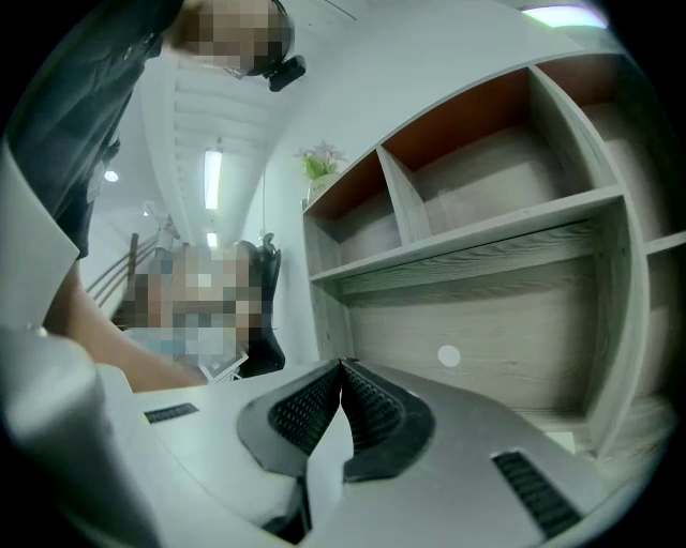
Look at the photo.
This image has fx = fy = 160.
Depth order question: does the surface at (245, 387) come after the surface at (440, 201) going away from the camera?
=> No
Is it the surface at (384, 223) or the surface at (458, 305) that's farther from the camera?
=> The surface at (384, 223)
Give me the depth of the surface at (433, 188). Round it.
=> Around 31 centimeters
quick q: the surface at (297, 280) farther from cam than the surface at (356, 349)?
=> Yes
